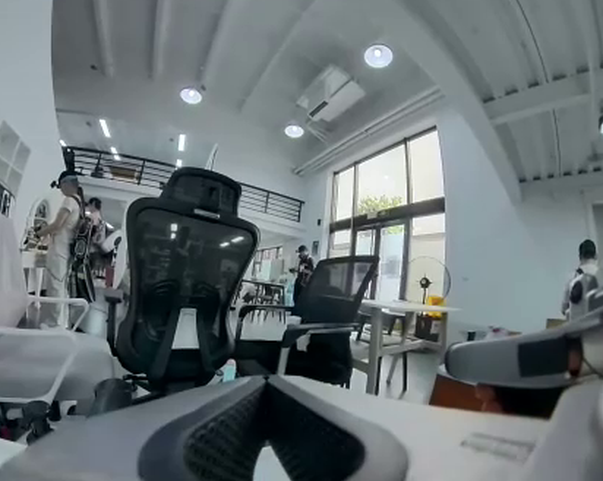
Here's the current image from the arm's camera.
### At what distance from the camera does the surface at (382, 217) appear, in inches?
189.4 in

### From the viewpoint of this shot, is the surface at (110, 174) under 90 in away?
No

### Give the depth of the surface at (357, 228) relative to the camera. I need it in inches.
208.8 in

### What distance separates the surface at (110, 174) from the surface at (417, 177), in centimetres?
726.3 cm

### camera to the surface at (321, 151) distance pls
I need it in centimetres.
602.3 cm

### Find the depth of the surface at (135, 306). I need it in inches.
24.4 in

